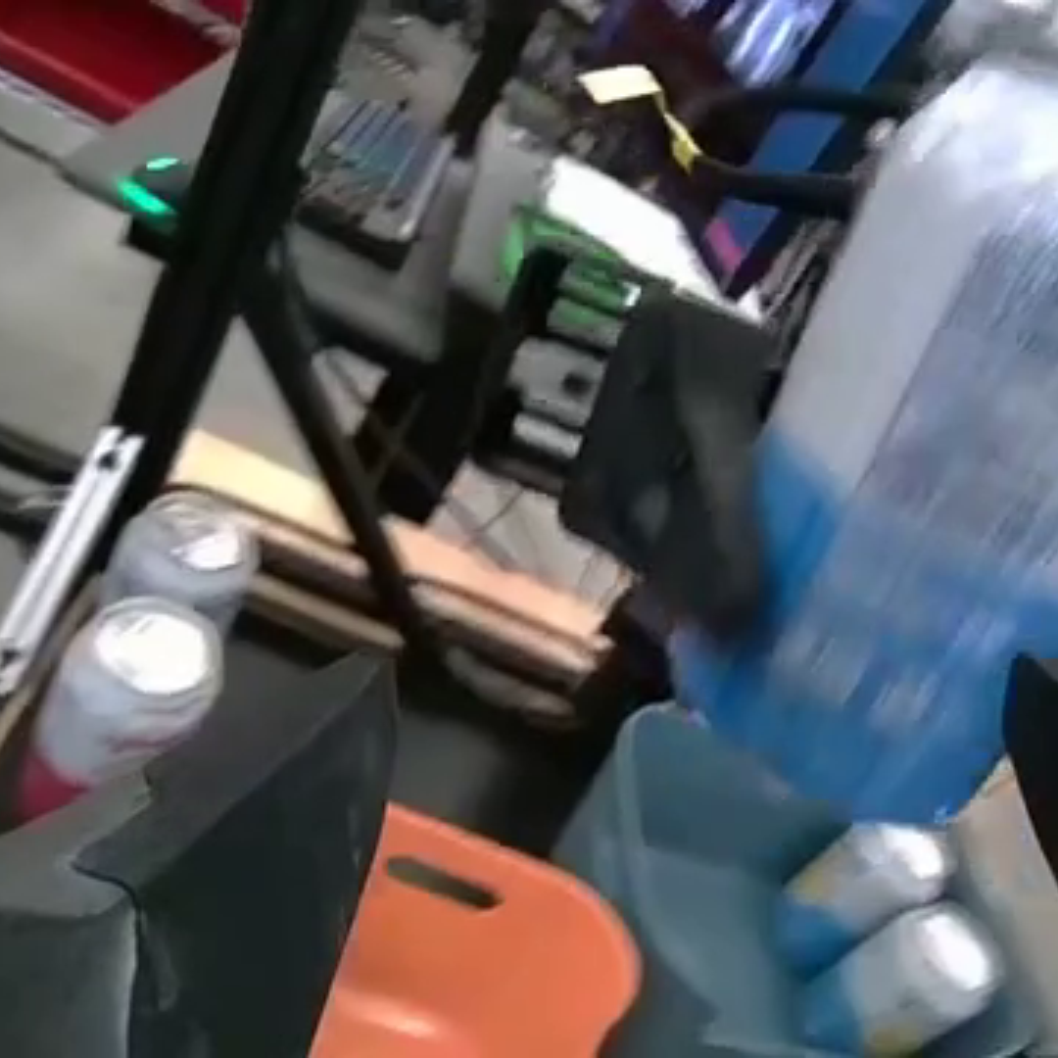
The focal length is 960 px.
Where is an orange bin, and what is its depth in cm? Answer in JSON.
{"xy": [492, 956], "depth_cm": 45.5}
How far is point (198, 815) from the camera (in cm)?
6.8
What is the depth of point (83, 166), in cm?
78.3
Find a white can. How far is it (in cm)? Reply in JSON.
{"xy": [186, 559], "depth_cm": 46.2}
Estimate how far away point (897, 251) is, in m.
0.13
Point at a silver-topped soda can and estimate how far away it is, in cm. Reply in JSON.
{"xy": [877, 871], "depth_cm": 58.4}
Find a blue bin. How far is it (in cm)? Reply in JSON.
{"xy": [689, 839], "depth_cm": 65.8}
